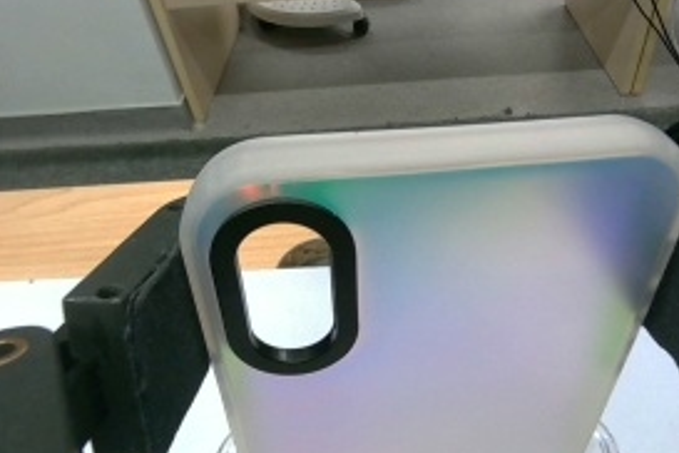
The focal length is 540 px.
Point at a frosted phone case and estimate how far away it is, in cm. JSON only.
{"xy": [498, 227], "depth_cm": 7.3}
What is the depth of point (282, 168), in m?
0.066
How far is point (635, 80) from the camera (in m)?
1.436
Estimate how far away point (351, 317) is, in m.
0.078
